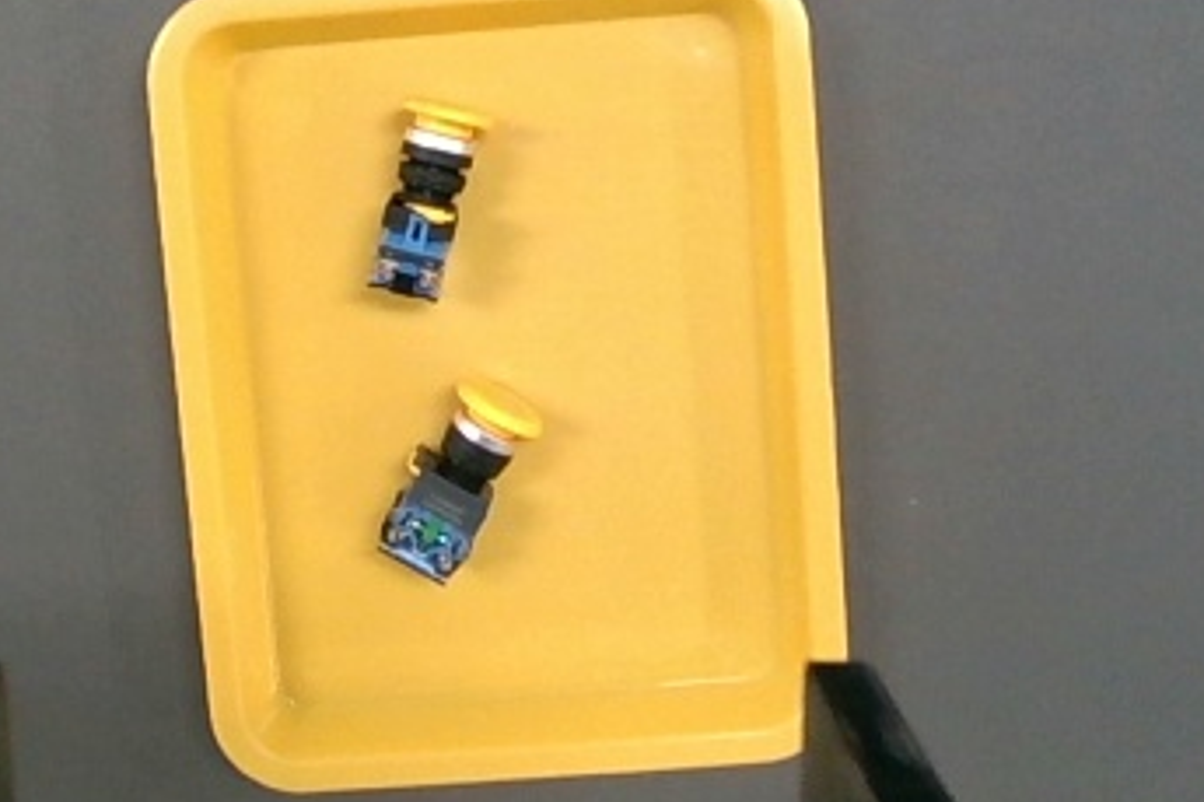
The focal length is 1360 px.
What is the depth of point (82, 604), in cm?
59.2
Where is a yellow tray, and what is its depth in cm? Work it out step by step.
Position in the image: (642, 604)
Endpoints: (181, 399), (826, 347)
Span in the image = √((826 - 181)² + (399 - 347)²) = 647 px
True span ≈ 26.4 cm
Distance = focal length × true span / span in the image = 1360 × 26.4 / 647 = 55.5 cm
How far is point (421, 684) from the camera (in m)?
0.588
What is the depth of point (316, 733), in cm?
57.7
